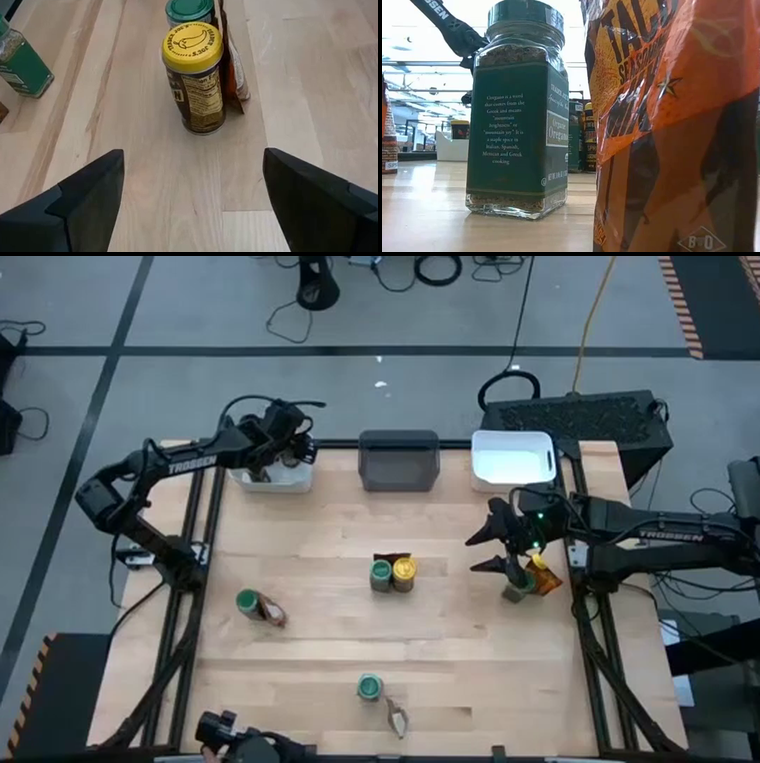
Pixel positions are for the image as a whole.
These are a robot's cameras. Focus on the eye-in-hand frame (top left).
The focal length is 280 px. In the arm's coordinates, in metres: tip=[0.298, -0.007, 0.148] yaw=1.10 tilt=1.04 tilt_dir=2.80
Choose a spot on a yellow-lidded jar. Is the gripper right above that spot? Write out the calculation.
Yellow-lidded jar: pixel (194, 77)
Going straight down, the gripper lands at: (222, 247)
Offset right in the image ~ -0.003 m
Offset up in the image ~ 0.104 m
Image right, in the arm's axes = (cos(yaw), sin(yaw)) = (cos(1.10), sin(1.10)) = (0.454, 0.891)
Image up, in the arm's axes = (-sin(yaw), cos(yaw)) = (-0.891, 0.454)
Move = offset right * image right + offset up * image up = -0.003 * (0.454, 0.891) + 0.104 * (-0.891, 0.454) = (-0.094, 0.045) m
Target = tip + move = (0.298, -0.007) + (-0.094, 0.045) = (0.204, 0.038) m
Distance to move = sqrt((-0.094)**2 + 0.045**2) = 0.104 m
Lined up (within 0.02 m)? 0.104 >= 0.02, so no
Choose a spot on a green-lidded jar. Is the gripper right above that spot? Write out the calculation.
Green-lidded jar: pixel (7, 52)
Going straight down, the gripper lands at: (222, 247)
Offset right in the image ~ -0.215 m
Offset up in the image ~ 0.197 m
Image right, in the arm's axes = (cos(yaw), sin(yaw)) = (cos(1.10), sin(1.10)) = (0.454, 0.891)
Image up, in the arm's axes = (-sin(yaw), cos(yaw)) = (-0.891, 0.454)
Move = offset right * image right + offset up * image up = -0.215 * (0.454, 0.891) + 0.197 * (-0.891, 0.454) = (-0.273, -0.102) m
Target = tip + move = (0.298, -0.007) + (-0.273, -0.102) = (0.025, -0.109) m
Distance to move = sqrt((-0.273)**2 + (-0.102)**2) = 0.291 m
Lined up (within 0.02 m)? 0.291 >= 0.02, so no
